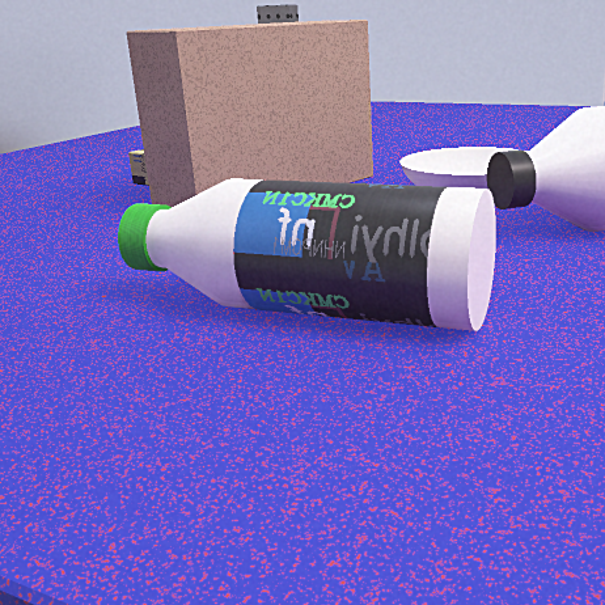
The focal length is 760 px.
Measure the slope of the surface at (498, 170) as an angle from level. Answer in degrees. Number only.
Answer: 90
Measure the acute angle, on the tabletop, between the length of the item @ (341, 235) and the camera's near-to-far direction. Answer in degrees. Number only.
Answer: 65
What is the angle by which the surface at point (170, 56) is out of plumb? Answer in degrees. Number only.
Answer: 0
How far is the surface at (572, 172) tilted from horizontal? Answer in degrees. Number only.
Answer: 78
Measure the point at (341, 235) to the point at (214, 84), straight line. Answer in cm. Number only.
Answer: 21.4
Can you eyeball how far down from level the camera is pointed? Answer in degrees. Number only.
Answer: 21
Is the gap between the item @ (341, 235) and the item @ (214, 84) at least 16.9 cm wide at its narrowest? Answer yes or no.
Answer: No.
